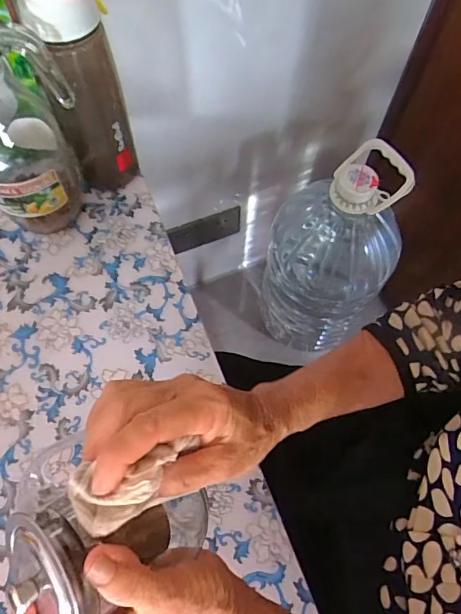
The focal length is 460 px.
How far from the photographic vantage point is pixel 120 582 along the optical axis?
23.2 cm

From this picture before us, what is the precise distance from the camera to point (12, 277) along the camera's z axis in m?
0.512

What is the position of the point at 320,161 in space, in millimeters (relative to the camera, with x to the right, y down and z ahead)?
(172, -280, 877)

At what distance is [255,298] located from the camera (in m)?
1.142

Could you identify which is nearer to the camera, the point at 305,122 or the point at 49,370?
the point at 49,370

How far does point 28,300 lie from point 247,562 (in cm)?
34.3

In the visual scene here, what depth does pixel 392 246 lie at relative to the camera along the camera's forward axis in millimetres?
777

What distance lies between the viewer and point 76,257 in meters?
0.522

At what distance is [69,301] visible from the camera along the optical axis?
0.500 meters

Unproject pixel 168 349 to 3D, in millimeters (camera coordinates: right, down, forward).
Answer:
(-64, 44, 478)

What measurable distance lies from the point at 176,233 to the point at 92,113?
406mm

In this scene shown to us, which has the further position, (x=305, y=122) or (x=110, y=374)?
(x=305, y=122)

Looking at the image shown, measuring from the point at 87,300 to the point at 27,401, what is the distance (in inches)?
4.71

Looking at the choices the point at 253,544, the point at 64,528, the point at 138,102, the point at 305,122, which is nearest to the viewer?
the point at 64,528

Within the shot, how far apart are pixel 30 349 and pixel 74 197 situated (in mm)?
188

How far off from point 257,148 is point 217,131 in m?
0.092

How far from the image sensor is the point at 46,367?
46.8cm

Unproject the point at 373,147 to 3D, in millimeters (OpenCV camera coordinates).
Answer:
(218, -245, 701)

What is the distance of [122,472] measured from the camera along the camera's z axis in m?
0.237

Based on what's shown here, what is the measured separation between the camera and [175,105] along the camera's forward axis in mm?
636

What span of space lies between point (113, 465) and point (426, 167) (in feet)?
2.509

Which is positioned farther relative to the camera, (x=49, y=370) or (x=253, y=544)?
(x=49, y=370)

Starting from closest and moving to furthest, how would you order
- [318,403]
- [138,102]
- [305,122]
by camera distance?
[318,403] → [138,102] → [305,122]
